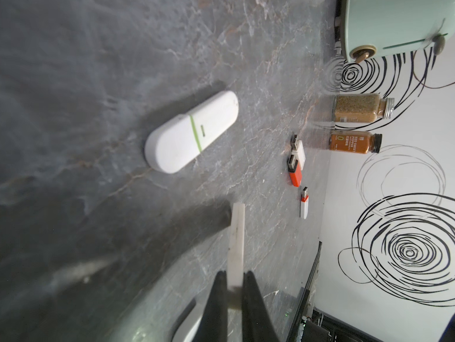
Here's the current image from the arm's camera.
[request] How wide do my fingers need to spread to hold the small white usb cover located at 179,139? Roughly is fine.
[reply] 2 cm.
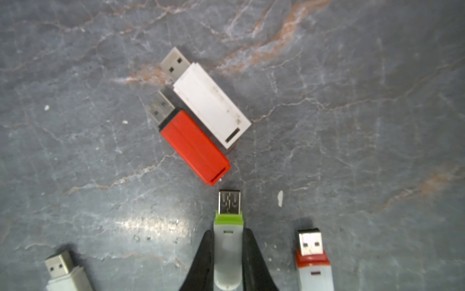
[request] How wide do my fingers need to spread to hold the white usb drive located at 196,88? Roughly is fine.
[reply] 2 cm.
